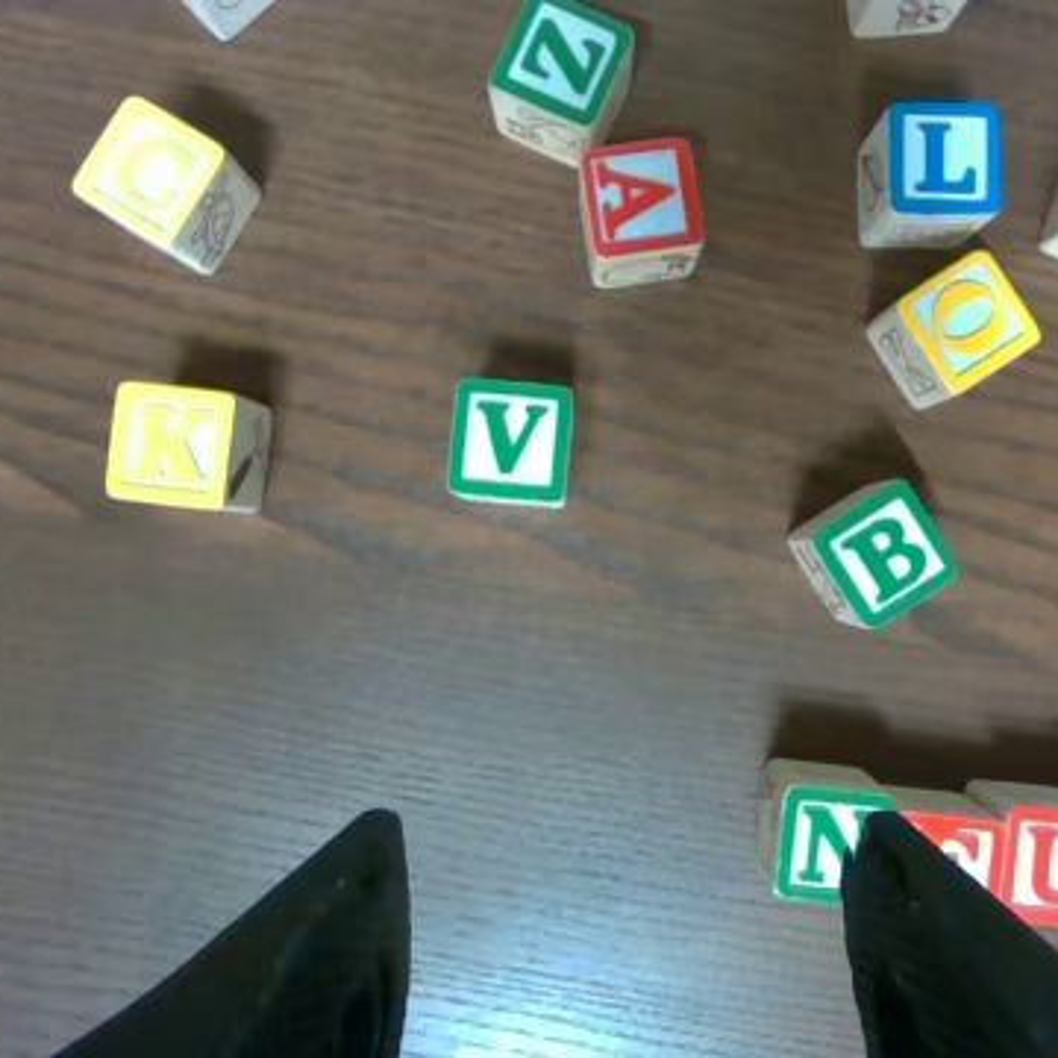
Hauling the yellow-faced cube at (186, 459) over to the red-faced cube at (645, 218), which side of the yellow-faced cube at (186, 459) is the trailing side, right or left? Left
Suppose a toy car drives from the yellow-faced cube at (186, 459) straight to the photo's right side. Does it have to cross the middle of the photo? Yes
